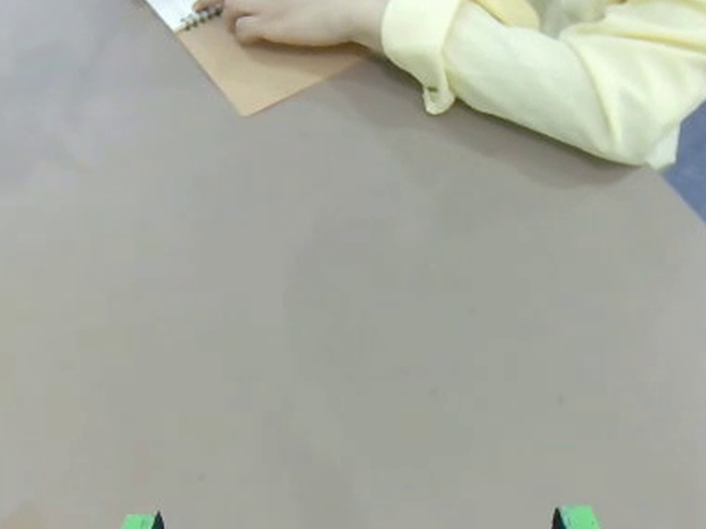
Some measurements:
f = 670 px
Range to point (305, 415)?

17.3 inches.

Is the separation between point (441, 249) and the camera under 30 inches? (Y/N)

Y.

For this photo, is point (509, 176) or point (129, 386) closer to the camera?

Point (129, 386).

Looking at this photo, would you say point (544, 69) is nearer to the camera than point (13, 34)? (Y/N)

Y.

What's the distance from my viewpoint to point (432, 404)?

17.4 inches.

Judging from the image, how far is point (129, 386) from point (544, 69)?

15.3 inches.

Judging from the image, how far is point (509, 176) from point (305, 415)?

9.9 inches.

